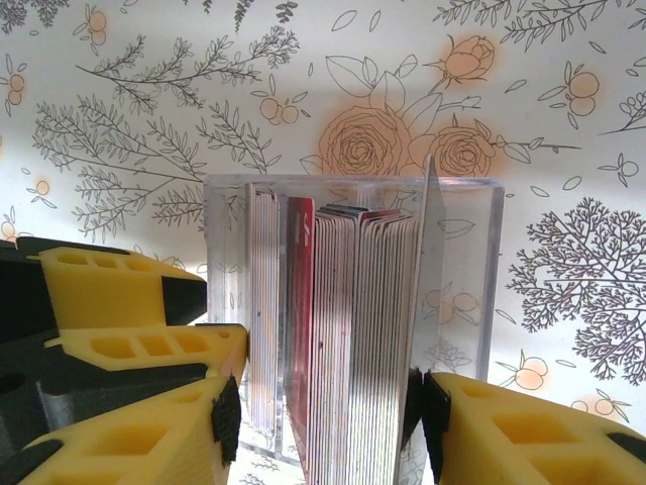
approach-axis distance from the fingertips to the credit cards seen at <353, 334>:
10 mm
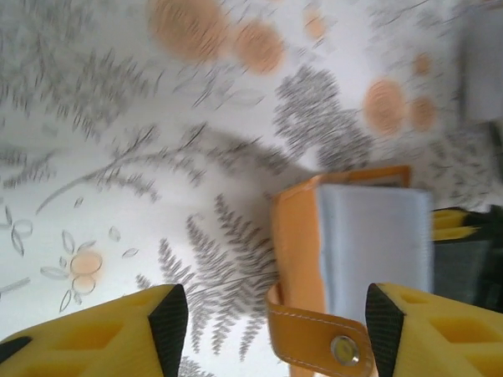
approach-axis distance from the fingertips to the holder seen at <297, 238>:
83 mm
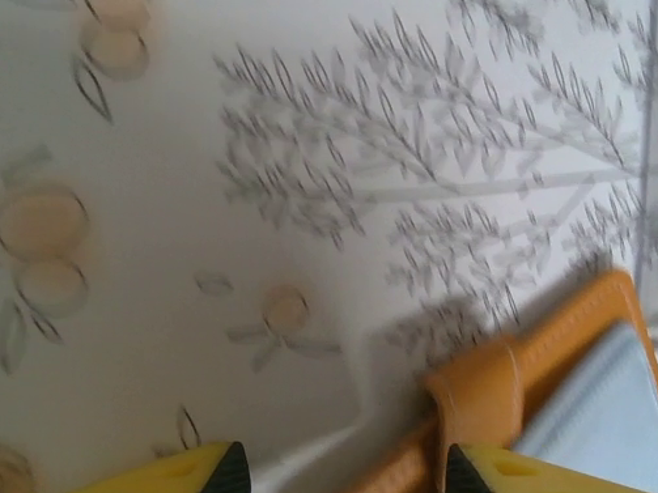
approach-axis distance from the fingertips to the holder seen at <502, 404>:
12 mm
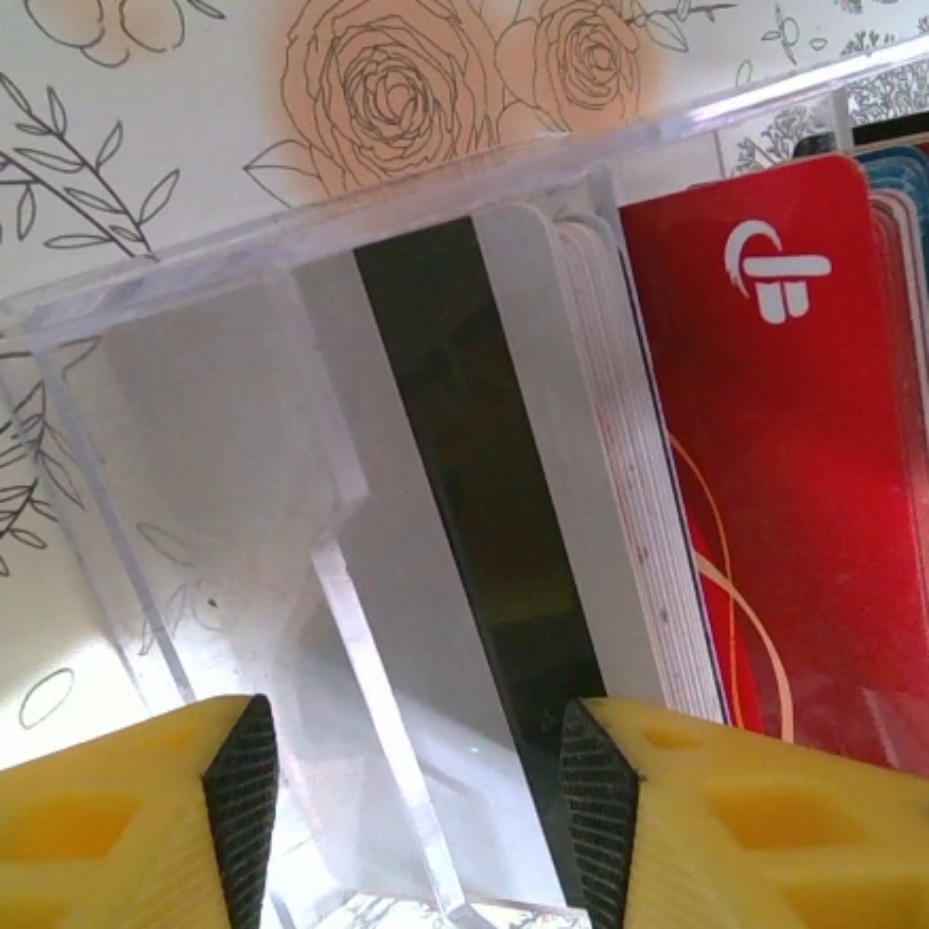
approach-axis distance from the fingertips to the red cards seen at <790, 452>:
8 mm
